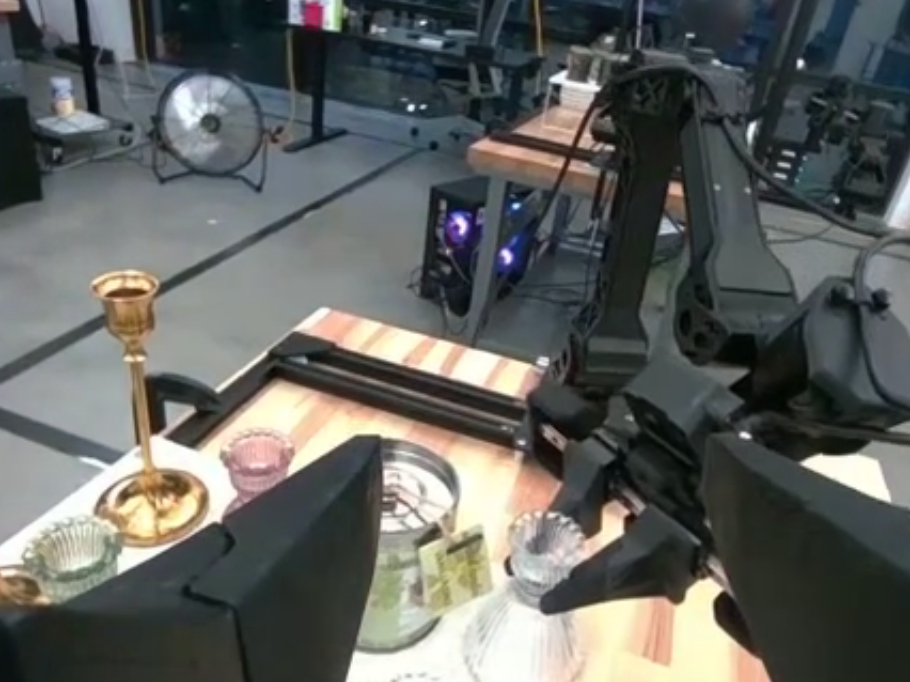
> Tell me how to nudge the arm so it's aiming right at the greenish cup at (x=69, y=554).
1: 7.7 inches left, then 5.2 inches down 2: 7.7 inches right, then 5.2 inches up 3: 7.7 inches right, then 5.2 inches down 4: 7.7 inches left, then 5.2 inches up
1: 7.7 inches left, then 5.2 inches down
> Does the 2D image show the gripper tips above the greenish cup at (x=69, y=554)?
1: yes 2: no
1: yes
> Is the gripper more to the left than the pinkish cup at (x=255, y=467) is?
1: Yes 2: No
2: No
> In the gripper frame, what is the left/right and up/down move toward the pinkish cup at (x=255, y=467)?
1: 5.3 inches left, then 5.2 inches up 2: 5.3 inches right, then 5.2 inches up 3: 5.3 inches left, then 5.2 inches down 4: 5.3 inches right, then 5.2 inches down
3: 5.3 inches left, then 5.2 inches down
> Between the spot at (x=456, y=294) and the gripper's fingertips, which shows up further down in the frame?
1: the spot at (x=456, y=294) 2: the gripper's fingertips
2: the gripper's fingertips
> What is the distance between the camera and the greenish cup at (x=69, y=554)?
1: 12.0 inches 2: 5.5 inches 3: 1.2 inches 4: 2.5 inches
1: 12.0 inches
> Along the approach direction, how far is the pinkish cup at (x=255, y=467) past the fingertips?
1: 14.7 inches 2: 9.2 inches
2: 9.2 inches
